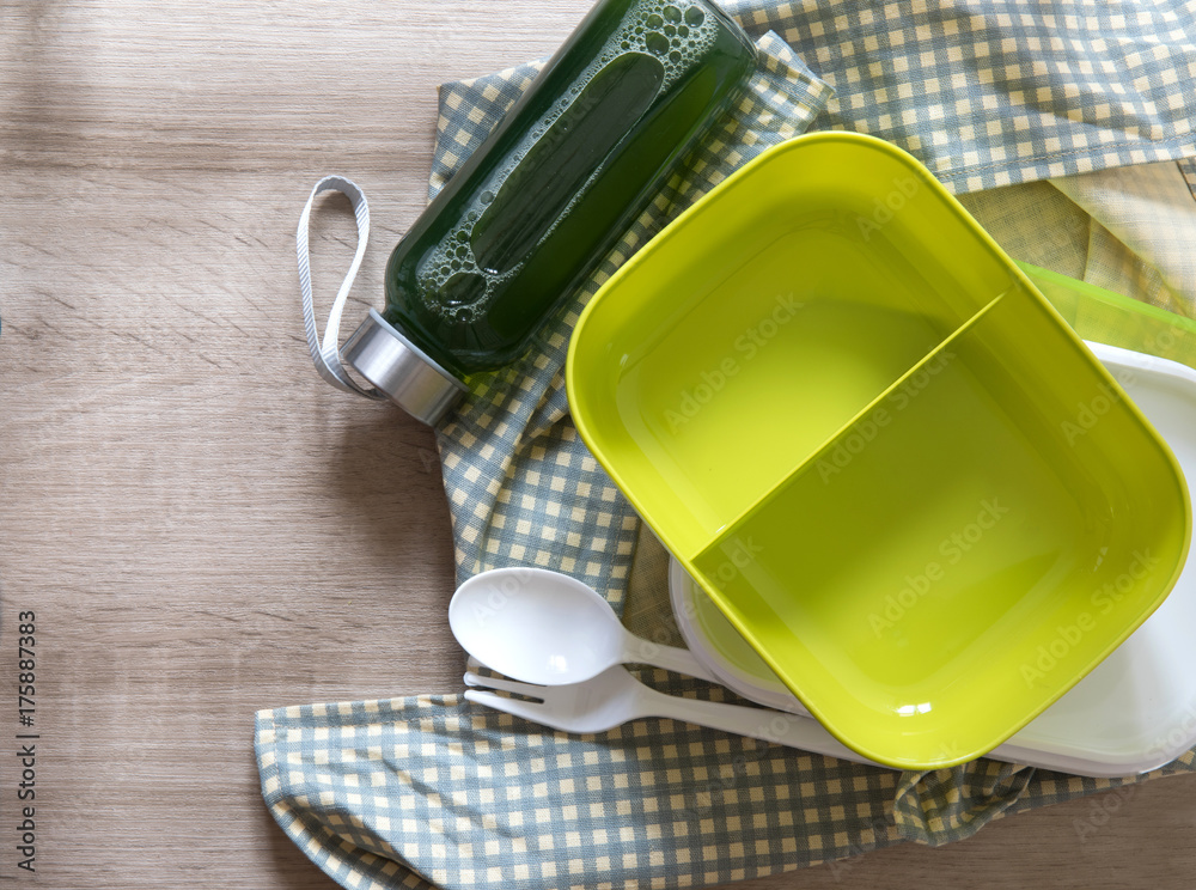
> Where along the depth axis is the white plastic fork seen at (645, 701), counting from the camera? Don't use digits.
Three hundred forty-four millimetres
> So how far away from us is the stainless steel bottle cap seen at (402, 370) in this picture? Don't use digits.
Three hundred thirty-nine millimetres
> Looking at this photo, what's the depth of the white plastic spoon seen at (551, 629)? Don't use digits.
Three hundred forty-six millimetres
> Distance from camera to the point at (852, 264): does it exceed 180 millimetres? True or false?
True
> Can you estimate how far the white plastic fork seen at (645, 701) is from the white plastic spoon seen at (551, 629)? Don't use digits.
Forty-two millimetres
